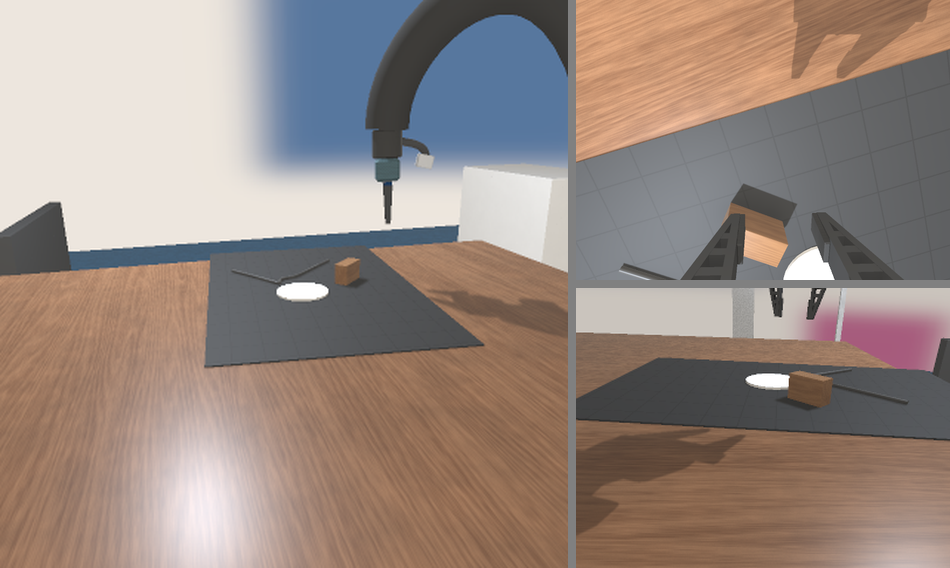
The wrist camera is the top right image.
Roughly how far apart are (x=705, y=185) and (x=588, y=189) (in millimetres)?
114

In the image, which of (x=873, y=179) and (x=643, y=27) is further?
(x=873, y=179)

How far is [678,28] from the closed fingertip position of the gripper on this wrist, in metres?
0.185

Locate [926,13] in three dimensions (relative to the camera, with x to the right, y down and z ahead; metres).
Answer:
(0.151, -0.118, 0.205)

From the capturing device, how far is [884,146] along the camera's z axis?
0.226 m

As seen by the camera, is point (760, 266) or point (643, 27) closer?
point (643, 27)

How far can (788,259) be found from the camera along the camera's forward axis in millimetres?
246

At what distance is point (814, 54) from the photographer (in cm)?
20.7

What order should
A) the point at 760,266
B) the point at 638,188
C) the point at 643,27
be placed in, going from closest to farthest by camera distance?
the point at 643,27, the point at 638,188, the point at 760,266

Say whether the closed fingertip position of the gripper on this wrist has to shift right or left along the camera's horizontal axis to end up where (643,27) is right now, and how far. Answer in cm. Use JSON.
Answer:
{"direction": "left", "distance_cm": 11.2}

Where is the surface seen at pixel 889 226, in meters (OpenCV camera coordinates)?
(0.140, 0.096, 0.245)

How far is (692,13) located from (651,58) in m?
0.055

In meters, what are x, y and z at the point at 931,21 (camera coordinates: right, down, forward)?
(0.158, -0.111, 0.206)

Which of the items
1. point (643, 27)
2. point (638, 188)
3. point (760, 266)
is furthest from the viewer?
point (760, 266)

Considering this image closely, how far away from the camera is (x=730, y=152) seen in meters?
0.219

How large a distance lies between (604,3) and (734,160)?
0.177 meters

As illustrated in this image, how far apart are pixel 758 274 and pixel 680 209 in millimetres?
115

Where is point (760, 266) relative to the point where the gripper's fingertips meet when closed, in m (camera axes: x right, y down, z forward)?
(-0.010, 0.103, 0.142)

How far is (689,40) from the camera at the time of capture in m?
0.199

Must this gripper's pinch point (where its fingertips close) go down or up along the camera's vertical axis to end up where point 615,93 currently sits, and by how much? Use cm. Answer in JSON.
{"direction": "up", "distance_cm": 8.1}

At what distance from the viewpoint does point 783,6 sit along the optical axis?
0.197 metres

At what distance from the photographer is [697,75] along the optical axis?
20.5 cm

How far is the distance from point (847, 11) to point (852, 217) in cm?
20.5

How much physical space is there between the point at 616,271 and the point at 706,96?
21.3 centimetres

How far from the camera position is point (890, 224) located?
244mm

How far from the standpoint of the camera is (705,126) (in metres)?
0.212
